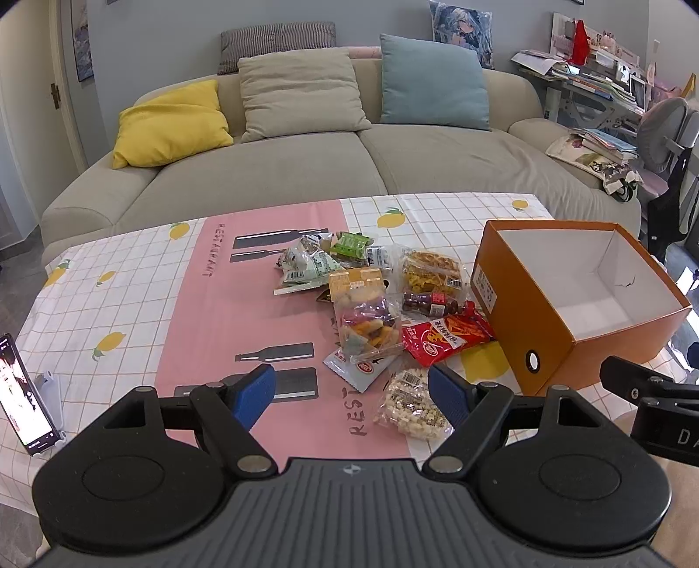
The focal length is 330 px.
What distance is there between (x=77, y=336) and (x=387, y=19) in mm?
1601

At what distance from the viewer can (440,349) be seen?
36.4 centimetres

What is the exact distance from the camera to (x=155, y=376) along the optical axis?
0.36 meters

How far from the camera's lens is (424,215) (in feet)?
2.07

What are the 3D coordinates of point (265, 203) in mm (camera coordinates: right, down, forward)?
(-190, -199, 696)

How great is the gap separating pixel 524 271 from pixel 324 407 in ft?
0.87

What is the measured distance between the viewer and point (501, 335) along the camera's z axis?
38.7cm

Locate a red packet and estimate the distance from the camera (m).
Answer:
(446,339), 0.379 m

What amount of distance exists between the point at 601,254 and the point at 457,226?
0.29m

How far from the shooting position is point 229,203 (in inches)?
27.49

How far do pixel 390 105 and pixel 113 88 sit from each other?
1352 mm

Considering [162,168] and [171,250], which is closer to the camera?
[171,250]

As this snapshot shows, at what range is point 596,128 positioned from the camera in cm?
107.0

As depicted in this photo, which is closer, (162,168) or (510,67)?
(162,168)

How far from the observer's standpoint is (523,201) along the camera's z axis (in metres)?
0.69

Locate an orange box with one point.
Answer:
(516, 315)

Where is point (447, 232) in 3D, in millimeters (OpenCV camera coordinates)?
(180, -114, 587)

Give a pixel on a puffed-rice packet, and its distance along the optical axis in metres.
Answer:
(411, 409), 0.315 metres

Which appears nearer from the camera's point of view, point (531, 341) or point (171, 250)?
point (531, 341)

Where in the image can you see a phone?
(22, 398)

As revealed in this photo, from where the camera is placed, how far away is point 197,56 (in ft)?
3.50

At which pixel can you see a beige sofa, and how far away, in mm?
(306, 162), 824 mm
